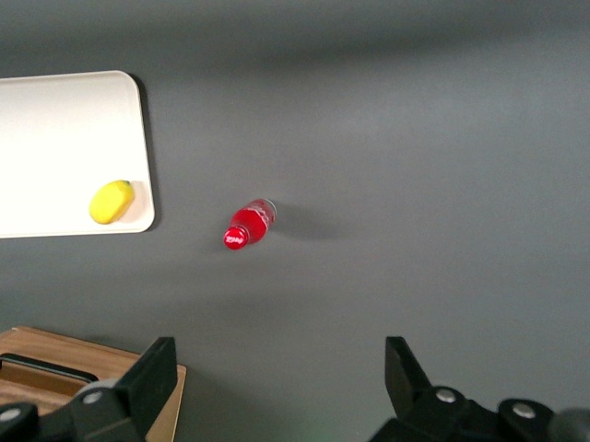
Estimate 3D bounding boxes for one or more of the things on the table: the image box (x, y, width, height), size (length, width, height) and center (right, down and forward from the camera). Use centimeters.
- red bottle: [224, 199, 53, 51]; [4.5, 4.3, 18.5]; [-5.7, -0.4, 51.7] cm

